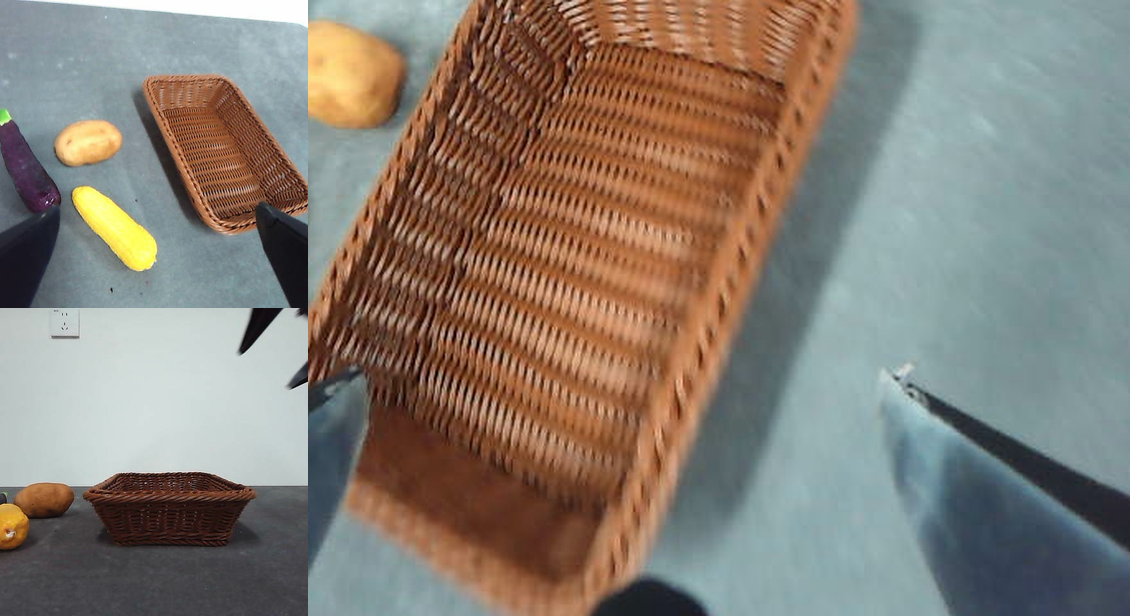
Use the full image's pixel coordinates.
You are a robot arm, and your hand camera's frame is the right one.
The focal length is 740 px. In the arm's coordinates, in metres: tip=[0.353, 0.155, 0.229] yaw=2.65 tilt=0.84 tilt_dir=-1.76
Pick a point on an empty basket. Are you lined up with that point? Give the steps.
Empty basket: pixel (595, 232)
Spot straight below the gripper: (788, 497)
Offset right in the picture ≈ -0.085 m
Offset up in the picture ≈ 0.127 m
Picture right, in the arm's axes = (cos(yaw), sin(yaw)) = (cos(2.65), sin(2.65)) = (-0.882, 0.472)
Picture up, in the arm's axes = (-sin(yaw), cos(yaw)) = (-0.472, -0.882)
Move = offset right × picture right + offset up × picture up = -0.085 × (-0.882, 0.472) + 0.127 × (-0.472, -0.882) = (0.015, -0.152) m
Target = tip + move = (0.353, 0.155) + (0.015, -0.152) = (0.368, 0.003) m
Distance to move = √(0.015² + (-0.152)²) = 0.153 m
Lined up (within 0.02 m)? 0.153 ≥ 0.02, so no
